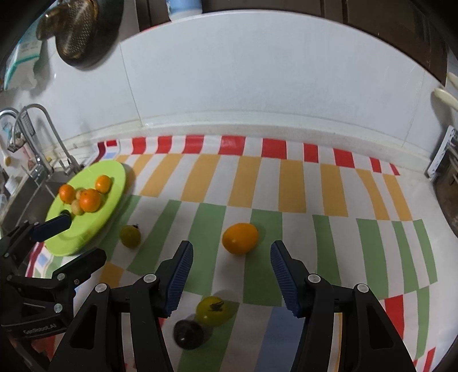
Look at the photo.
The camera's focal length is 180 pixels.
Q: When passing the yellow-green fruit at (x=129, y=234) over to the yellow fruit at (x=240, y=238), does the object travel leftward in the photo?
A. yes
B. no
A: B
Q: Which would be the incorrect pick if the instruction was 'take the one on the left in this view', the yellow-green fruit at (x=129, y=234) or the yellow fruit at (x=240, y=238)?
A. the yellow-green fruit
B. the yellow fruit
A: B
